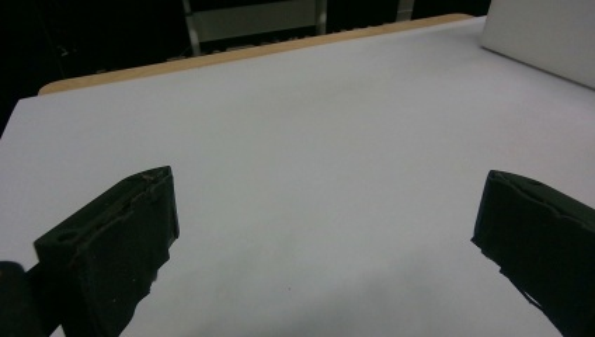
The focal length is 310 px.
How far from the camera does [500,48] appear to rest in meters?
0.417

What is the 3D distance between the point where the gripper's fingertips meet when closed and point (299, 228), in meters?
0.088

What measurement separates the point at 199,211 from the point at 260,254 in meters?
0.057

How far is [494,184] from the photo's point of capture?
8.2 cm

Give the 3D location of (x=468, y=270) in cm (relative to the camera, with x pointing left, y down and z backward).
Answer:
(-9.6, 5.7, -17.1)

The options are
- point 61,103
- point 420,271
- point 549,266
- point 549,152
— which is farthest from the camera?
point 61,103

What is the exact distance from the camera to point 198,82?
14.40 inches

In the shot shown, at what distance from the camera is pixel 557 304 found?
0.222 feet

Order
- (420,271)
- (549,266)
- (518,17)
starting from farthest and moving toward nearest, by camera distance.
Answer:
1. (518,17)
2. (420,271)
3. (549,266)

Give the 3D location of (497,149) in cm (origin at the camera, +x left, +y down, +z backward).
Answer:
(-17.0, -1.7, -25.8)

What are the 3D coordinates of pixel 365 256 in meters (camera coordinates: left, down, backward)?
(-0.040, 0.051, -0.179)

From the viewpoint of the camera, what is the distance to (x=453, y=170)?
0.237 m

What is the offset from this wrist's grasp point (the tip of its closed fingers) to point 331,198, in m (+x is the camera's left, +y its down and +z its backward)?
(-0.015, 0.013, -0.102)

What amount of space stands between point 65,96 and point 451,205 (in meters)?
0.404

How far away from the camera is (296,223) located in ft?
0.651

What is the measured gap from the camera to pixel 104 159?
0.254 meters

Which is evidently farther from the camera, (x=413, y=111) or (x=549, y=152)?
(x=413, y=111)

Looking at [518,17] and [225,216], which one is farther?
[518,17]

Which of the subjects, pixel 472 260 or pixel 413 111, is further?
pixel 413 111

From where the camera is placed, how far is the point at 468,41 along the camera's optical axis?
1.545 ft

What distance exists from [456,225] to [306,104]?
0.615 feet

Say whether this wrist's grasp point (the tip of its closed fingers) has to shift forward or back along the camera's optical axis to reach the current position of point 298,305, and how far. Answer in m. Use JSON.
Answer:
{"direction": "forward", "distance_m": 0.044}

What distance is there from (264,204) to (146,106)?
7.81 inches

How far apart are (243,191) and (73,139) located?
0.587 feet

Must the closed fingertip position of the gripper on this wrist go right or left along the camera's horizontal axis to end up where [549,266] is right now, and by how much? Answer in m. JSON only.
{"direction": "right", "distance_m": 0.047}

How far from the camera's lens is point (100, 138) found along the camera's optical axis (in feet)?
0.908

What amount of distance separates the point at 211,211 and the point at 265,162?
0.062 m
